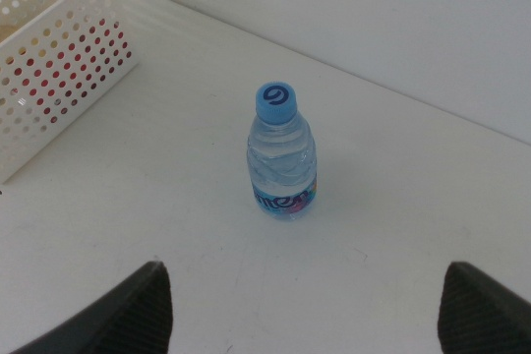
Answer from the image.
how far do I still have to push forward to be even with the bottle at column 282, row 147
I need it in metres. 0.240
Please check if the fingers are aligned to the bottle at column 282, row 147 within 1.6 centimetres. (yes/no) no
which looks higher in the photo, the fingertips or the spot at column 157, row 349 the fingertips
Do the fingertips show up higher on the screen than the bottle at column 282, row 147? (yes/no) no
